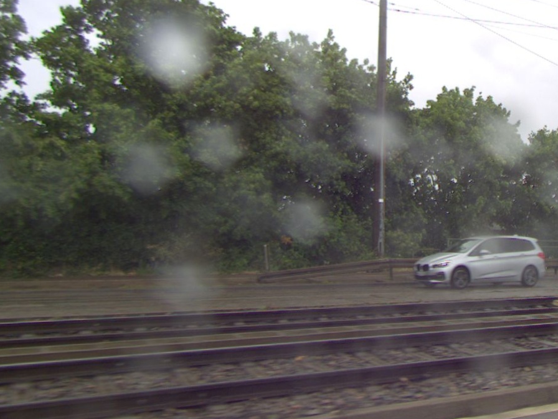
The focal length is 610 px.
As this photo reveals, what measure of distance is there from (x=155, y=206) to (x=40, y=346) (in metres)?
13.1

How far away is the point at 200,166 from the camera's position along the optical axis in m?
22.0

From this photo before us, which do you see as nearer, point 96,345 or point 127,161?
point 96,345

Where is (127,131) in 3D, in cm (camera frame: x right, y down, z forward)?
(-498, -251, 2226)

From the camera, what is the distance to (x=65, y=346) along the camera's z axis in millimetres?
7656

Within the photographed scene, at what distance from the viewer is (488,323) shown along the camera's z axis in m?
8.64

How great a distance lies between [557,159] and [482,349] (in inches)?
1061

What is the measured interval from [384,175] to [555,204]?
10.6m

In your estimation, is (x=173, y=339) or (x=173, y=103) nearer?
(x=173, y=339)

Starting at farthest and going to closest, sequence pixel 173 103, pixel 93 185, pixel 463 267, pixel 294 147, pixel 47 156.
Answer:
pixel 294 147
pixel 173 103
pixel 47 156
pixel 93 185
pixel 463 267

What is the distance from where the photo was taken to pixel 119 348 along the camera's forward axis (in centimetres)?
769

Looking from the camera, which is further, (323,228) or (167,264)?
(323,228)

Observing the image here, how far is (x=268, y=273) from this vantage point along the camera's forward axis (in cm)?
2311

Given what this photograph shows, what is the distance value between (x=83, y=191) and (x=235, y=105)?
26.4 feet

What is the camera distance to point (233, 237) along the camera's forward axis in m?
22.7

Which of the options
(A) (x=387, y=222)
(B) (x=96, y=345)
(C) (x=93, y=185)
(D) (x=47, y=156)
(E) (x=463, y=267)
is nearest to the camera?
(B) (x=96, y=345)

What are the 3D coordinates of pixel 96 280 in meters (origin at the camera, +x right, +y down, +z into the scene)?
(-5.62, 2.19, 20.91)

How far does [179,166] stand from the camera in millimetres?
21484

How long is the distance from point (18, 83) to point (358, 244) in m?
14.0

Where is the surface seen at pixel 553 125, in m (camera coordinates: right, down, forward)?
(15.87, -4.78, 33.52)

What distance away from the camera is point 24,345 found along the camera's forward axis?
8752 millimetres

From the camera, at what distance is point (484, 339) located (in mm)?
7800

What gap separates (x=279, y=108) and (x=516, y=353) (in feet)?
60.5
